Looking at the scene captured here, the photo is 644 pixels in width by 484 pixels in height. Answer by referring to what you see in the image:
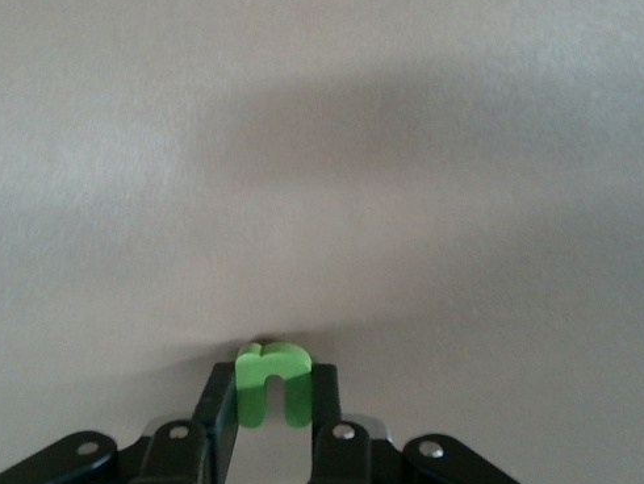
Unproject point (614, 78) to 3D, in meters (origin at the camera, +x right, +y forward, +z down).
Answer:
(0.090, 0.156, -0.050)

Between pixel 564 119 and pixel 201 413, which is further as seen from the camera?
pixel 564 119

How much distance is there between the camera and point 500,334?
0.170 meters

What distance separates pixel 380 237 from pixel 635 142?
85 mm

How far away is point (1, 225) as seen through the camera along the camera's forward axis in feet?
0.512

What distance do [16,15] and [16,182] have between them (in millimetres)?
50

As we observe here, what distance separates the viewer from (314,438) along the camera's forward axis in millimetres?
127

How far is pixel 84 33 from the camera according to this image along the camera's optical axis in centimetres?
14.7

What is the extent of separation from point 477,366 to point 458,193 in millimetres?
58

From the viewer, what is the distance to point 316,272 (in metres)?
0.163

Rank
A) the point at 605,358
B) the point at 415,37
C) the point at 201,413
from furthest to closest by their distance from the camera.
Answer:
the point at 605,358
the point at 415,37
the point at 201,413

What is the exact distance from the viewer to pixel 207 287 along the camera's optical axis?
0.534 feet

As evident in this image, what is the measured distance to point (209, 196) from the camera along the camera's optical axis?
0.157 m

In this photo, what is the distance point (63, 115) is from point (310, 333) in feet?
0.337

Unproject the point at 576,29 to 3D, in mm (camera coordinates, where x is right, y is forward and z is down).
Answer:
(77, 153, -64)

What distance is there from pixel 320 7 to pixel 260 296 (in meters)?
0.091

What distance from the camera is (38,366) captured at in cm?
16.5

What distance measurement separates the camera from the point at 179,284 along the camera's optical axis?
16.2cm

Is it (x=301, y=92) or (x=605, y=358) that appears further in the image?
(x=605, y=358)

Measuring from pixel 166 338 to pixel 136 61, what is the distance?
0.287 feet

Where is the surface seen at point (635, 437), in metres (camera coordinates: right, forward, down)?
(0.107, 0.179, 0.066)

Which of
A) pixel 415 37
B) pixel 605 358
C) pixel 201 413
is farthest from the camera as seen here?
pixel 605 358

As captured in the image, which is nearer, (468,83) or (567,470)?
(468,83)
